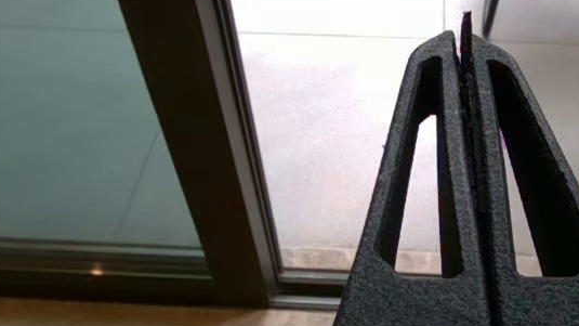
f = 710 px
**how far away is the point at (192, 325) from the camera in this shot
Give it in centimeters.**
I'd say 124.5 cm.

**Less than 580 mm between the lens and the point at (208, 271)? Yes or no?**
no

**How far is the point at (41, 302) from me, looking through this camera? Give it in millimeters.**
That's 1300 mm.

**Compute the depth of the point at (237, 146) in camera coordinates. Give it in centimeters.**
It's 95.6 cm away.

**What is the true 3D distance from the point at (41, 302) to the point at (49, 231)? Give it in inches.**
Around 5.6 in, point to point.

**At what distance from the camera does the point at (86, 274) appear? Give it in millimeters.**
1249 mm, roughly.

